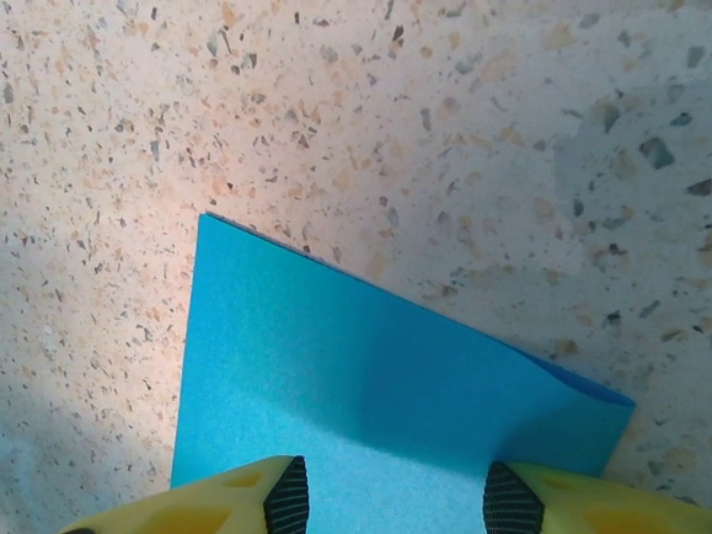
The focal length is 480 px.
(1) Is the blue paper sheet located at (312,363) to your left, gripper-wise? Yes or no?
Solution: Yes.
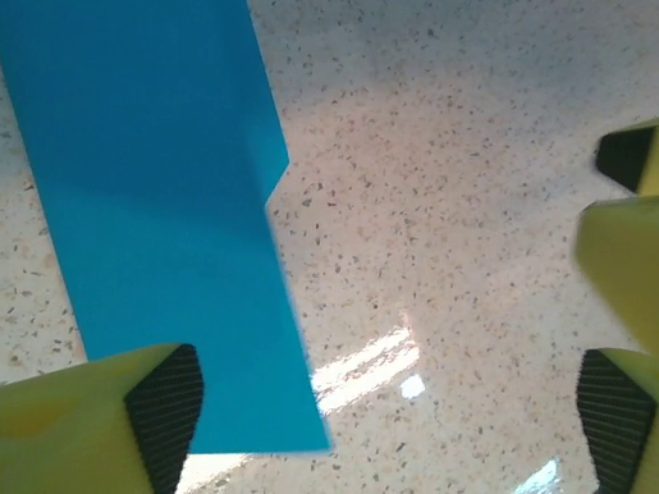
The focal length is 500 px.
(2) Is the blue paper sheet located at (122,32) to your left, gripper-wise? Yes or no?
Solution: Yes.
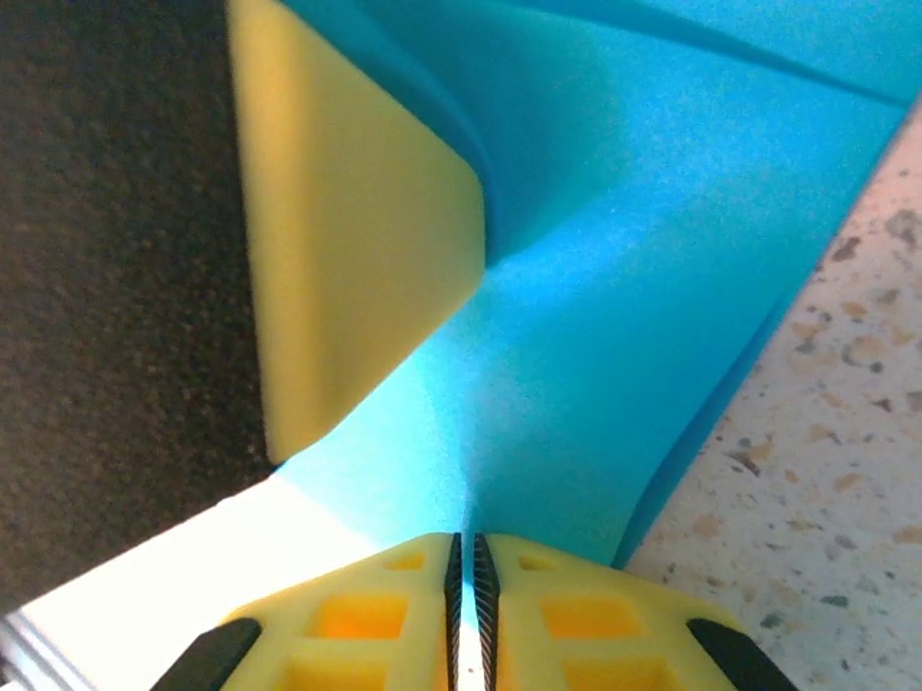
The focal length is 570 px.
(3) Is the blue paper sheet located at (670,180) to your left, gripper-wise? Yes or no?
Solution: No.
